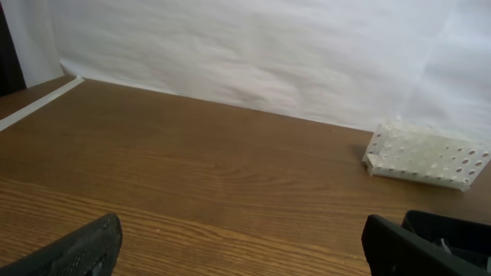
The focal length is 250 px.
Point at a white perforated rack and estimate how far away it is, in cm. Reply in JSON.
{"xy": [418, 153], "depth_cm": 42.7}
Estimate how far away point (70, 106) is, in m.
0.516
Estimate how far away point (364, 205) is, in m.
0.377
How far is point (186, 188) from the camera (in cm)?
35.8
